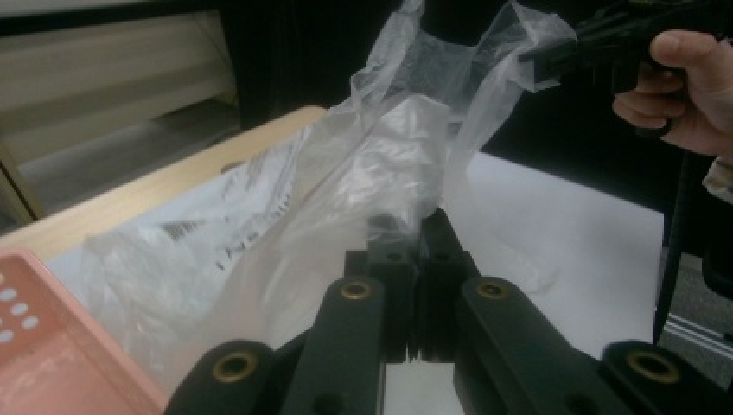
point [555, 303] z-depth	35.7 cm
point [578, 277] range from camera	38.5 cm
lens-to-point [488, 395] distance	6.3 cm
